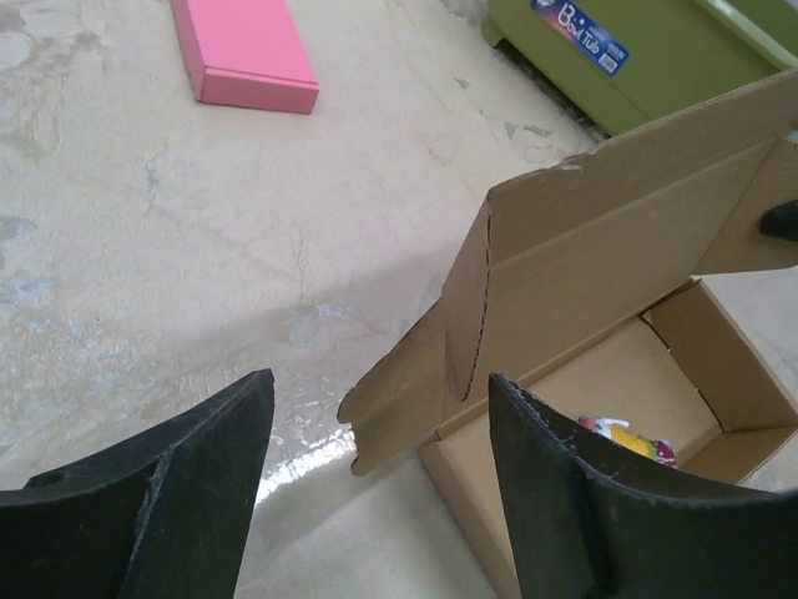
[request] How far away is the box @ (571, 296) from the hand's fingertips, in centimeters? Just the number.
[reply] 10
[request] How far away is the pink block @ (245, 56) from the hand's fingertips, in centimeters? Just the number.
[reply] 30
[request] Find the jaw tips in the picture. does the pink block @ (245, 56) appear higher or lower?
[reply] higher
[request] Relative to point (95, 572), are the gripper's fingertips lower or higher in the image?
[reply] higher
